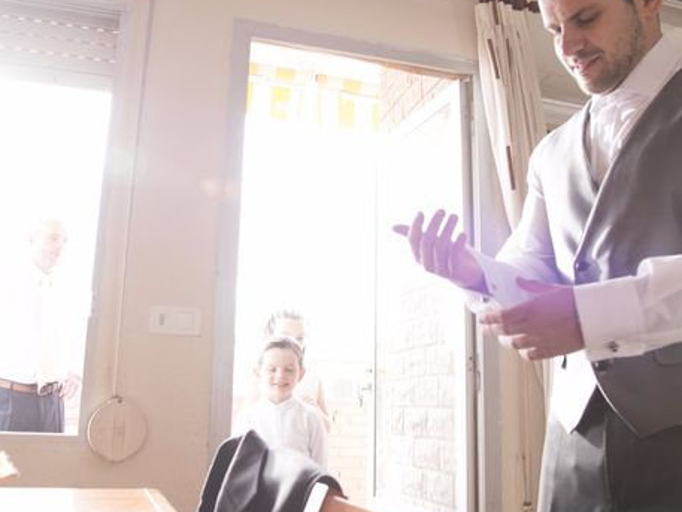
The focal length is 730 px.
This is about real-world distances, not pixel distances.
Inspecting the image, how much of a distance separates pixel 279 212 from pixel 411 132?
1.98m

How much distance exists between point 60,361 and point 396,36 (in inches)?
76.1

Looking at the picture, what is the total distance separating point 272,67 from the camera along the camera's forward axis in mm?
4385

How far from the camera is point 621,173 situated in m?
1.20

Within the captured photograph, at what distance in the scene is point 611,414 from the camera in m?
1.17

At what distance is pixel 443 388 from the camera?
127 inches

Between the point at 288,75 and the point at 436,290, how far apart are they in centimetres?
182

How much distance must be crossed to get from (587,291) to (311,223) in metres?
4.59

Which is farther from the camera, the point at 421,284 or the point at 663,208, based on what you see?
the point at 421,284

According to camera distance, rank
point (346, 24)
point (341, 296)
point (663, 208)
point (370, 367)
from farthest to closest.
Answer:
1. point (341, 296)
2. point (370, 367)
3. point (346, 24)
4. point (663, 208)

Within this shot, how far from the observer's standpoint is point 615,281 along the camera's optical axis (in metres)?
1.04

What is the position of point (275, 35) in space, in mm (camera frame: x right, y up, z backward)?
(-265, 890, -2902)

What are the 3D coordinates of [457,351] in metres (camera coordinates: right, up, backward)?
(0.48, -0.39, -3.07)

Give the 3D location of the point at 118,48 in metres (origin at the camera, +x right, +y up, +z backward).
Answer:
(-0.83, 0.78, -2.69)

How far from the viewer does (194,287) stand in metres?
2.63

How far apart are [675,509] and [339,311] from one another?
459 cm

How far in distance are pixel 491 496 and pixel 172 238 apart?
156 centimetres

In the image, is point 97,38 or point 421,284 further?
point 421,284

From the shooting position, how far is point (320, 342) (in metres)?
5.45

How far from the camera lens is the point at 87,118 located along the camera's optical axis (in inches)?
112

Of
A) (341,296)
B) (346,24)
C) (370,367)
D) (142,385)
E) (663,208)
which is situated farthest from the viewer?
(341,296)

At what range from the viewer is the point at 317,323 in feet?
18.1

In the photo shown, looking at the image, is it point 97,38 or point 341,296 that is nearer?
point 97,38
